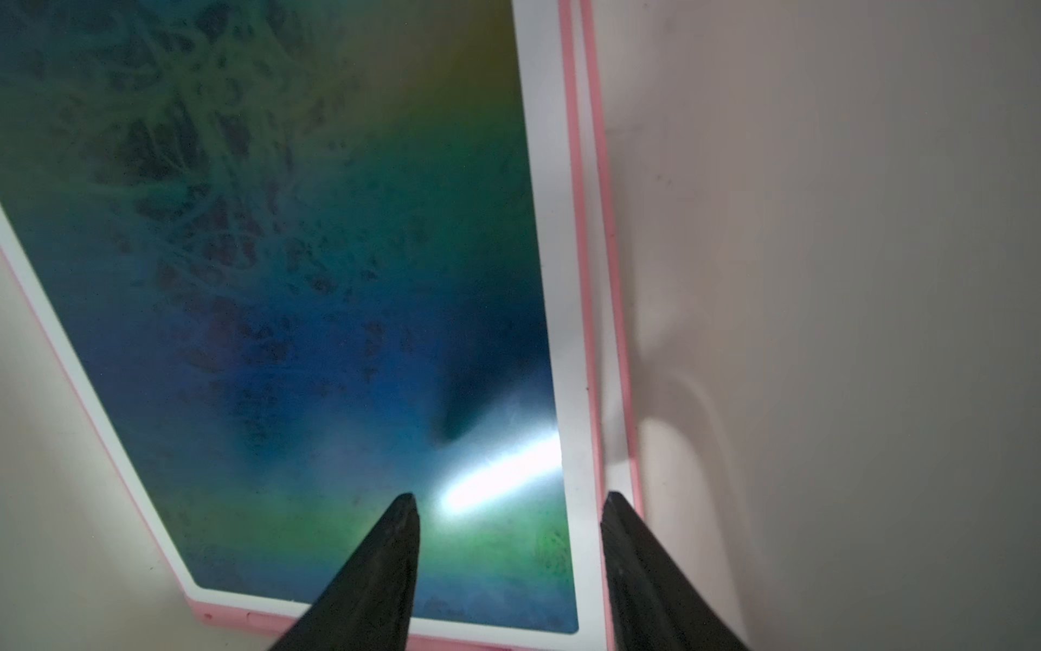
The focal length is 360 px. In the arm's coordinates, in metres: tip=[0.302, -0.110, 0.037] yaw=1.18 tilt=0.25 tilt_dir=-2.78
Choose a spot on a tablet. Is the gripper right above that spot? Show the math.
Tablet: at (294, 234)
Where the gripper would land: (524, 477)
Offset right in the image ≈ -0.060 m
Offset up in the image ≈ 0.068 m
Image right, in the arm's axes = (cos(yaw), sin(yaw)) = (cos(1.18), sin(1.18)) = (0.381, 0.925)
Image up, in the arm's axes = (-sin(yaw), cos(yaw)) = (-0.925, 0.381)
Move = offset right × image right + offset up × image up = -0.060 × (0.381, 0.925) + 0.068 × (-0.925, 0.381) = (-0.086, -0.030) m
Goal = tip + move = (0.302, -0.110) + (-0.086, -0.030) = (0.216, -0.140) m
Length of the move = √((-0.086)² + (-0.030)²) = 0.091 m
Lined up (within 0.02 m)? 0.091 ≥ 0.02, so no
